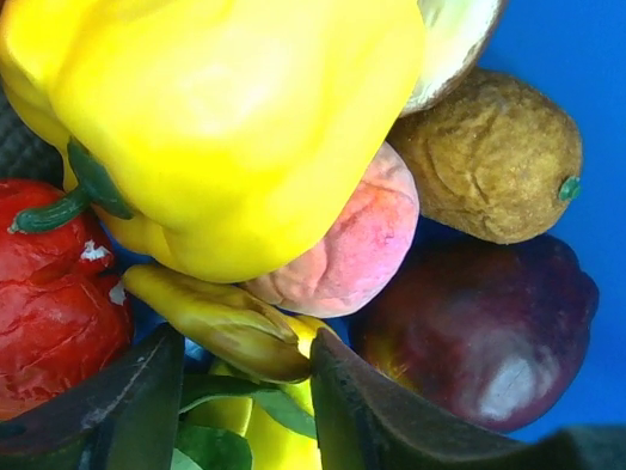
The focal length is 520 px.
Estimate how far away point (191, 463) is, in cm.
16.4
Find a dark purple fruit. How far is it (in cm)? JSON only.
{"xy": [473, 328], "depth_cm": 15.7}
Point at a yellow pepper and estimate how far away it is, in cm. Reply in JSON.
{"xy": [223, 87], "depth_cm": 8.3}
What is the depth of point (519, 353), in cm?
15.5
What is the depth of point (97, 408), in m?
0.09
